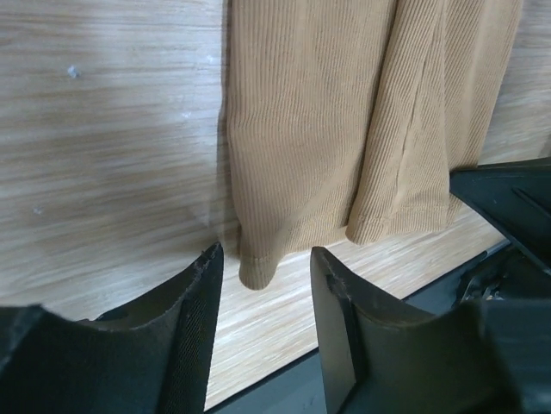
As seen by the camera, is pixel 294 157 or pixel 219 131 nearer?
pixel 219 131

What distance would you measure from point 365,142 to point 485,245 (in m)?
0.270

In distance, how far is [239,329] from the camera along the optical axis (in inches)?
7.33

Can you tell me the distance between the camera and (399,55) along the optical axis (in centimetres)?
14.6

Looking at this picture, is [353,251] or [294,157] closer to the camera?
[294,157]

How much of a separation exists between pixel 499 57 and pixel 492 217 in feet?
0.305

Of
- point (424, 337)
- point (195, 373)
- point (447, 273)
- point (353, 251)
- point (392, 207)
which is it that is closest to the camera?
point (424, 337)

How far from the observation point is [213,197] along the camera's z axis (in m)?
0.136

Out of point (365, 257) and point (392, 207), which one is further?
point (365, 257)

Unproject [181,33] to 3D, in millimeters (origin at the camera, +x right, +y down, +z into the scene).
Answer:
(-29, -53, 102)

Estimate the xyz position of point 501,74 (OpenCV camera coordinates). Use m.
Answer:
(0.135, -0.080, 0.200)

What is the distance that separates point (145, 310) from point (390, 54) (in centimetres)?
14.0

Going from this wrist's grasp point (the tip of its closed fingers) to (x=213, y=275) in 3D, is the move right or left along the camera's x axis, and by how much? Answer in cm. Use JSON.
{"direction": "left", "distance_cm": 1.8}

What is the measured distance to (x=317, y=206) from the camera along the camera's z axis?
16.5 centimetres

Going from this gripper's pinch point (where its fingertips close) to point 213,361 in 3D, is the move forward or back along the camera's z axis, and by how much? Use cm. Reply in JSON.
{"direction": "forward", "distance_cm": 3.7}

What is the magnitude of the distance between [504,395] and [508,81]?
26.0 centimetres

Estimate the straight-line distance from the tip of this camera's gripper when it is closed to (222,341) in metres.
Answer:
0.067

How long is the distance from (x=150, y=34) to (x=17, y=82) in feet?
0.121

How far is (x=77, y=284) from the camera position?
0.121 meters

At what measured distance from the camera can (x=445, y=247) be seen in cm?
29.9

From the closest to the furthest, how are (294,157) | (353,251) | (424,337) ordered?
(424,337), (294,157), (353,251)

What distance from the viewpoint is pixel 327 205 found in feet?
0.564

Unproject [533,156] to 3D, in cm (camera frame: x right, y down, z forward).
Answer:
(24.4, -5.0, 31.7)

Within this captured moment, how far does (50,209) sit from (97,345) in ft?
0.256

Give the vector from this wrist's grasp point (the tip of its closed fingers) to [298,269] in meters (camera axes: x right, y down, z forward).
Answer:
(0.016, 0.016, 0.041)

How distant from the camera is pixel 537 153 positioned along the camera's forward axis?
1.056ft

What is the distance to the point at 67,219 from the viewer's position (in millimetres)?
108
